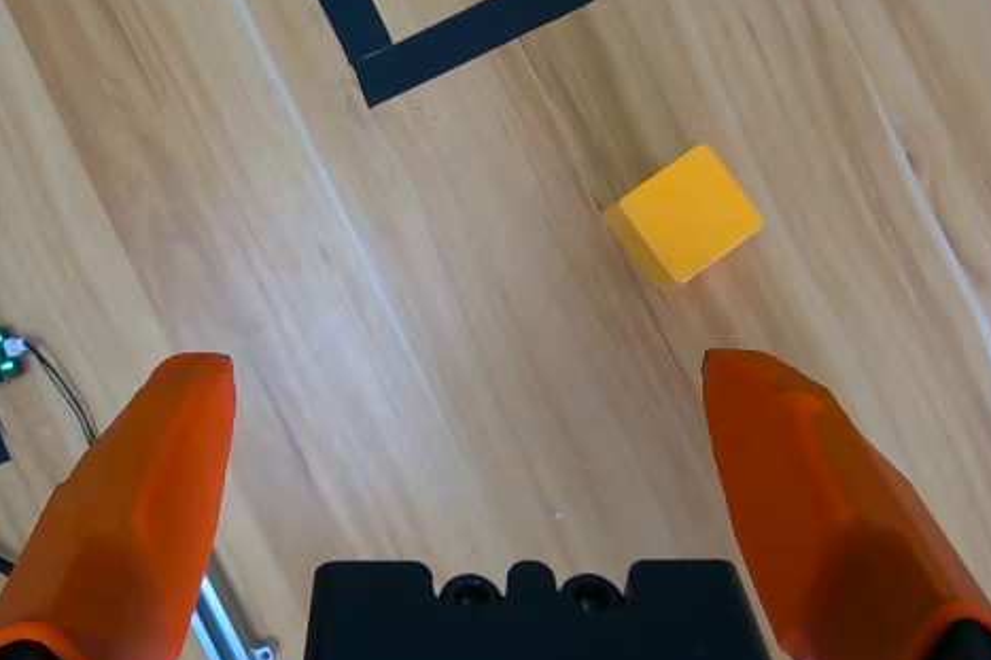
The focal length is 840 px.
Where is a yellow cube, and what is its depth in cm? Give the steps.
Position in the image: (688, 215)
Opposite edges: (653, 176), (714, 262)
Size in pixels = √((714 - 653)² + (262 - 176)²) = 105 px
Real size ≈ 3.8 cm
Distance from the camera = focal length × real size / size in pixels = 840 × 3.8 / 105 = 30.4 cm
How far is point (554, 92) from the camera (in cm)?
34.1
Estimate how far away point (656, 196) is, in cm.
29.8
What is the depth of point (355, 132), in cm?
34.5
